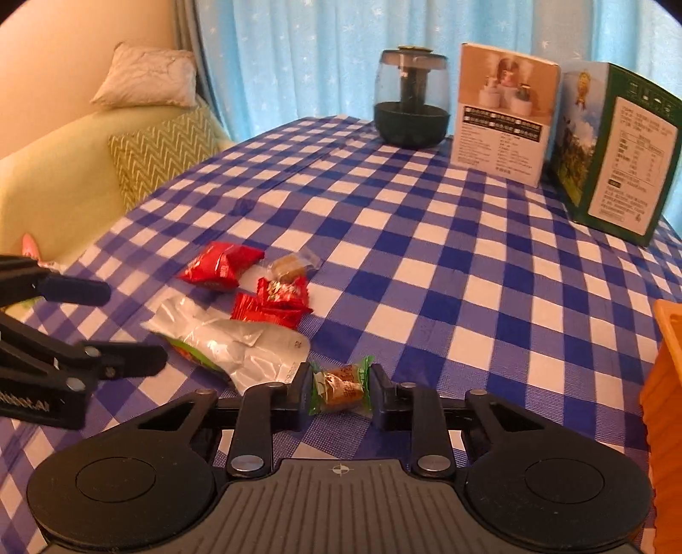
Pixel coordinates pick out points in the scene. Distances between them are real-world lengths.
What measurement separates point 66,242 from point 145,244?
994mm

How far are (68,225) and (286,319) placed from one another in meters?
1.18

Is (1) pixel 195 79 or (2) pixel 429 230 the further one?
(1) pixel 195 79

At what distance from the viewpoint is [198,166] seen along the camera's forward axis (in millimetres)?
437

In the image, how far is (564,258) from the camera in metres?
0.25

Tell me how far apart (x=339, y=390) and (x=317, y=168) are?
327 millimetres

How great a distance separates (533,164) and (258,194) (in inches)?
14.12

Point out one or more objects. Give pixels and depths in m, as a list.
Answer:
- red packet (219,264): 0.215 m
- white pouch (229,345): 0.175 m
- small brown candy (294,264): 0.239 m
- dark jar (411,102): 0.426 m
- green-wrapped candy (341,386): 0.137 m
- checked tablecloth (426,238): 0.273 m

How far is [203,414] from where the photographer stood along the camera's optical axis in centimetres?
7.5

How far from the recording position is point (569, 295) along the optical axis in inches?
8.50

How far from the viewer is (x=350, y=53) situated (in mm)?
690

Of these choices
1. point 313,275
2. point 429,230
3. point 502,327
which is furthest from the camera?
point 429,230

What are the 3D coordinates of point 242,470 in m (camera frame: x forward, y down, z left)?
(0.054, 0.035, 0.019)

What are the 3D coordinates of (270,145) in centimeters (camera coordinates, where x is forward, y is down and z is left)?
(48.8, -25.2, 11.6)

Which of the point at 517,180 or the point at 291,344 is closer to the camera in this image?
the point at 291,344

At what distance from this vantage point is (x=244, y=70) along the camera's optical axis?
3.138ft

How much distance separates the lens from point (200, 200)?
0.35 meters

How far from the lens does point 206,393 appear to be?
8.7 centimetres
